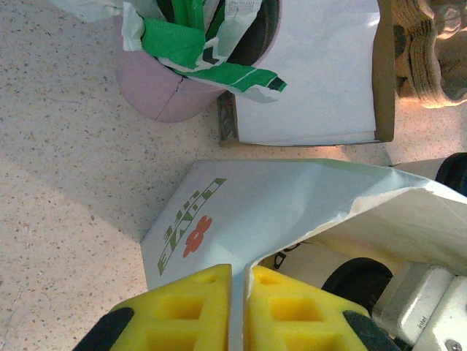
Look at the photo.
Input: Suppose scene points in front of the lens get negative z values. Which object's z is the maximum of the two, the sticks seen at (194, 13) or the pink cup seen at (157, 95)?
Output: the sticks
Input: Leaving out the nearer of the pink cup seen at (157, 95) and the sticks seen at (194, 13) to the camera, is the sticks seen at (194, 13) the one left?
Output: no
